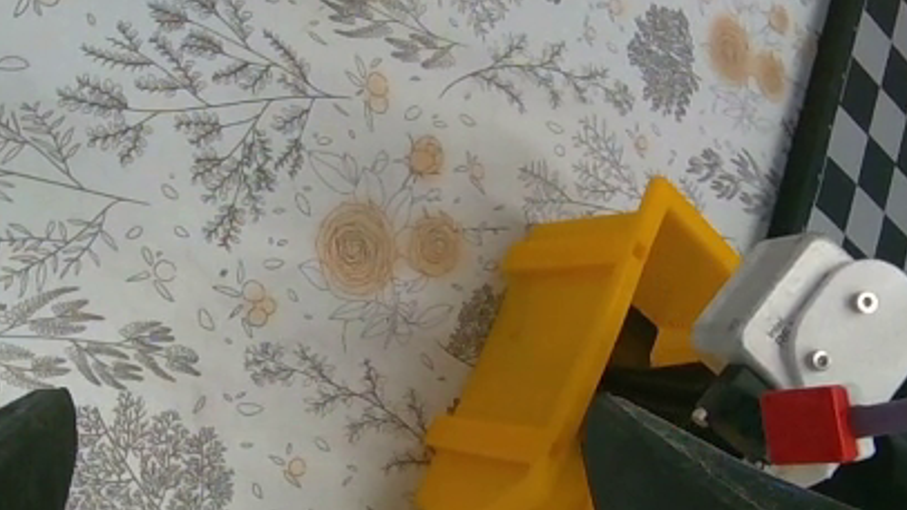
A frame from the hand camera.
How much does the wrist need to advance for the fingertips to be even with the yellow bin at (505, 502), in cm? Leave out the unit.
7.3
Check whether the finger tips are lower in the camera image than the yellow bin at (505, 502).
no
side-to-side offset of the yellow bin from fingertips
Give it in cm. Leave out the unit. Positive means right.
+6.5
